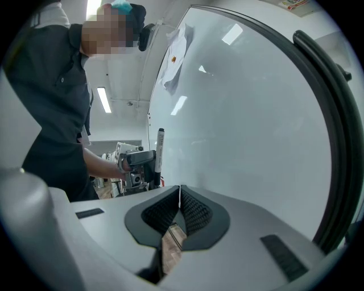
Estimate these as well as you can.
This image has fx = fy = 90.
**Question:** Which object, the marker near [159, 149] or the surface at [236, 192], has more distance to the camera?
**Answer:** marker near [159, 149]

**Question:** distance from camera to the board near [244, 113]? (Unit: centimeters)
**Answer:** 10.3

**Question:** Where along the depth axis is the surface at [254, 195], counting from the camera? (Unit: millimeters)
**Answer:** 92

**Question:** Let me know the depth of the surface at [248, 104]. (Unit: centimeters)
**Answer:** 9.6

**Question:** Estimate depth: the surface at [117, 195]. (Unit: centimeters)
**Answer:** 121.0

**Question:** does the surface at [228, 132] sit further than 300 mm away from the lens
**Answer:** No

